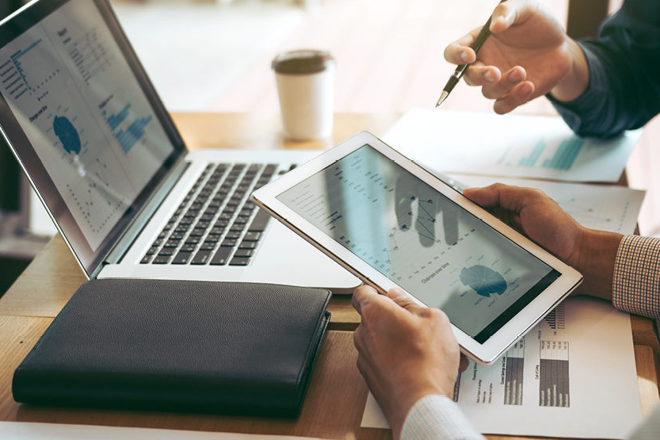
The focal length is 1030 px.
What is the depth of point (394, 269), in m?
0.790
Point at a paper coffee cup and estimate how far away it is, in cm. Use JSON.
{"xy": [305, 93], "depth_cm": 109.3}
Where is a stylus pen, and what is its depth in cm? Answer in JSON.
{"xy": [463, 67], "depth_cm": 97.0}
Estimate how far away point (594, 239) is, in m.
0.838
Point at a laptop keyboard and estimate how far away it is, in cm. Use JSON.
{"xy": [215, 219], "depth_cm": 92.9}
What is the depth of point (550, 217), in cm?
83.7
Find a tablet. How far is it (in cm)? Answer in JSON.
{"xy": [421, 242], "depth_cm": 81.0}
